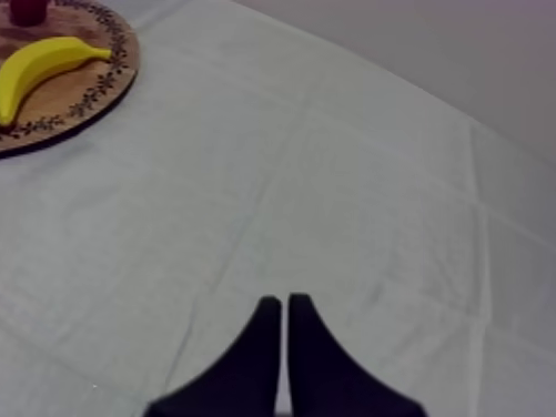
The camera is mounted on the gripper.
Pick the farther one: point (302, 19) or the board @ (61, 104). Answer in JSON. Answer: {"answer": "point (302, 19)"}
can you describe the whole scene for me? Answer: a mostly empty surface is covered with a creased white cloth. in the top left there's part of a round wooden board with a dark leafy pattern around its rim, holding a banana and a dark red object that's cut off by the edge of the photo. the black fingers of a gripper poke in at the bottom.
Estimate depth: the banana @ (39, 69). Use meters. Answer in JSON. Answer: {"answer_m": 0.387}
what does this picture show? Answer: it shows a white cloth-covered surface with a banana and a dark red object on a round wooden board in the corner, and a black gripper at the bottom.
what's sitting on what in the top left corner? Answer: a yellow banana and a dark red object are on a round wooden board.
